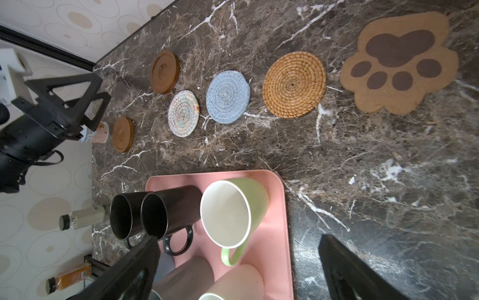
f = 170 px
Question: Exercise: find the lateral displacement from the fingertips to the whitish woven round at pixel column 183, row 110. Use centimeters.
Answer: Left: 13.2 centimeters.

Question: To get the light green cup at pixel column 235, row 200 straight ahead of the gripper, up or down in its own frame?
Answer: Down.

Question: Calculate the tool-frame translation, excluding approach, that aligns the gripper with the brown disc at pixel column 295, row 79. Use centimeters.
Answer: Right: 9.8 centimeters; up: 5.7 centimeters.

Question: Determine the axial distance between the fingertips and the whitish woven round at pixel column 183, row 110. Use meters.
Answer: 0.347 meters.

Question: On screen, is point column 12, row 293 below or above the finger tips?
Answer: Below.

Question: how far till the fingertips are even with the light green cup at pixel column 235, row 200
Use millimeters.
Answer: 158 millimeters.

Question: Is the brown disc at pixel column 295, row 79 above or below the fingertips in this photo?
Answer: Above.

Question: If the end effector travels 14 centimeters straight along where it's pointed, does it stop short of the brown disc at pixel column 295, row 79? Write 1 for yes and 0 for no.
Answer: 1

